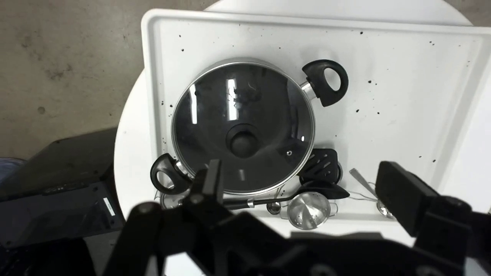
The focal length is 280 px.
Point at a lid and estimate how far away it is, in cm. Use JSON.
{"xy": [243, 123], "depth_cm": 47.9}
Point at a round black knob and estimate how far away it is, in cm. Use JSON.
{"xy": [244, 143], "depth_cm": 44.3}
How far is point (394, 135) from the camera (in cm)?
62.2
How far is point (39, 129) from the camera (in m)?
1.367
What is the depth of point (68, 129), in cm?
137.2
